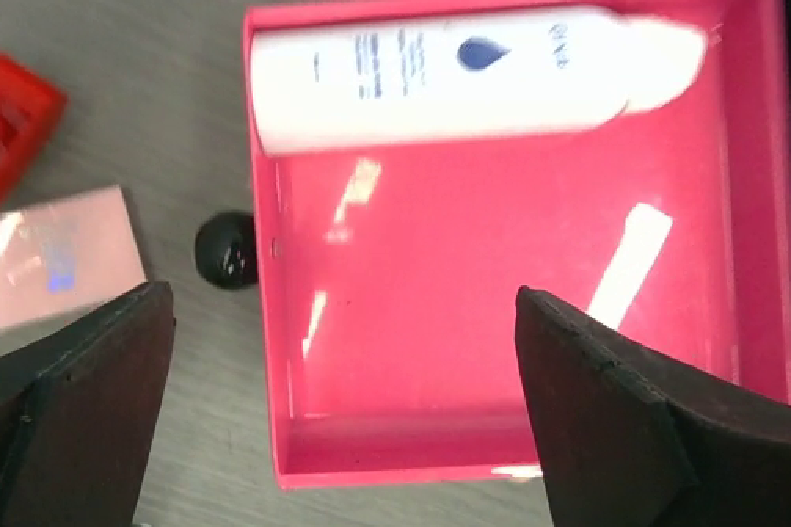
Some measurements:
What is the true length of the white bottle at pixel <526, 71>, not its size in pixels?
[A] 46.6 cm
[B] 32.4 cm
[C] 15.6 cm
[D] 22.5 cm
C

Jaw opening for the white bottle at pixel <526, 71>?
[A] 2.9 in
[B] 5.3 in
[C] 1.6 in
C

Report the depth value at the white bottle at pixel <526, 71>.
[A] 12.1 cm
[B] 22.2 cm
B

